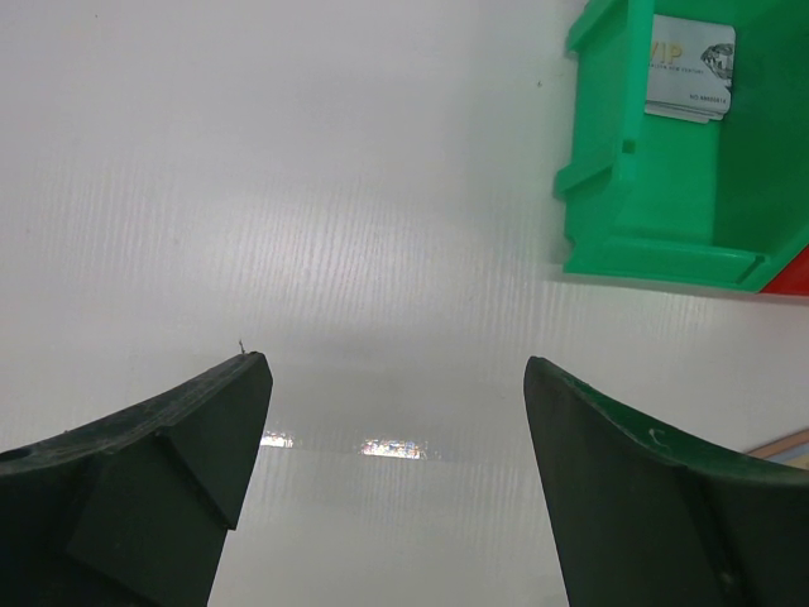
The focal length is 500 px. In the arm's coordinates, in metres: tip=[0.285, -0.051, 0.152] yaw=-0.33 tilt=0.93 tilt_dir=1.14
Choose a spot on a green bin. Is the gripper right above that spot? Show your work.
Green bin: pixel (675, 201)
Spot straight below the gripper: (374, 343)
Error right in the picture ≈ 0.189 m
Error up in the picture ≈ 0.089 m
Picture right, in the arm's axes = (cos(yaw), sin(yaw)) = (cos(-0.33), sin(-0.33)) = (0.946, -0.324)
Picture up, in the arm's axes = (-sin(yaw), cos(yaw)) = (0.324, 0.946)
Move = error right × picture right + error up × picture up = 0.189 × (0.946, -0.324) + 0.089 × (0.324, 0.946) = (0.208, 0.023) m
Goal = tip + move = (0.285, -0.051) + (0.208, 0.023) = (0.493, -0.028) m
Distance to move = √(0.208² + 0.023²) = 0.209 m
Lined up (within 0.02 m)? 0.209 ≥ 0.02, so no
